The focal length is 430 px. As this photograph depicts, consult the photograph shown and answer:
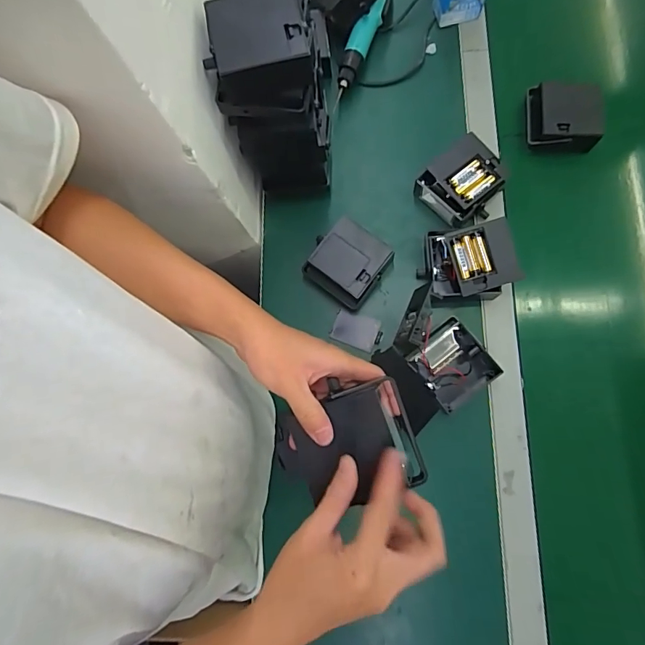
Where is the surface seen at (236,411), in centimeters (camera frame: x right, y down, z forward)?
(-7.6, 7.8, 40.2)

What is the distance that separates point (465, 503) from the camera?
542mm

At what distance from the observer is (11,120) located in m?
0.268

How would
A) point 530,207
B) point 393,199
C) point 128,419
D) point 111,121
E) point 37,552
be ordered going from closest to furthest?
point 37,552 < point 128,419 < point 111,121 < point 393,199 < point 530,207

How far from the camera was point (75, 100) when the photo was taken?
0.312 metres

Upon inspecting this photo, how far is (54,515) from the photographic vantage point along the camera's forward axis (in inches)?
9.35

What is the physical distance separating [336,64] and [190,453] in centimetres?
58.6

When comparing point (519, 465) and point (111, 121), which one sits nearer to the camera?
point (111, 121)

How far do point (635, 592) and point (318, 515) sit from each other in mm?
608

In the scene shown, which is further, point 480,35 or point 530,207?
point 530,207

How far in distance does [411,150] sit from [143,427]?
1.587 feet

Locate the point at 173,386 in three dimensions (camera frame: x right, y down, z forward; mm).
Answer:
(-107, 45, 327)

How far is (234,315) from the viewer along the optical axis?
15.02 inches

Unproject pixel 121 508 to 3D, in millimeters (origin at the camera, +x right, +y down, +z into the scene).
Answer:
(-113, 105, 260)

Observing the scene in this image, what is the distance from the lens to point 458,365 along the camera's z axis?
552 millimetres

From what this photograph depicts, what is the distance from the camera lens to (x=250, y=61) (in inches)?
15.17

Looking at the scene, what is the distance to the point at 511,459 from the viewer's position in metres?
0.532

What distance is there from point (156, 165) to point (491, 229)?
38.5 cm

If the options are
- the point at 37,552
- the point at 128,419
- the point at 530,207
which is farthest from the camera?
the point at 530,207

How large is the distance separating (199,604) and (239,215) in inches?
17.12

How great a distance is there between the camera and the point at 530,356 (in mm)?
875

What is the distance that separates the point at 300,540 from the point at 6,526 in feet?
0.580

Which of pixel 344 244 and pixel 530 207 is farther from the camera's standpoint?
pixel 530 207
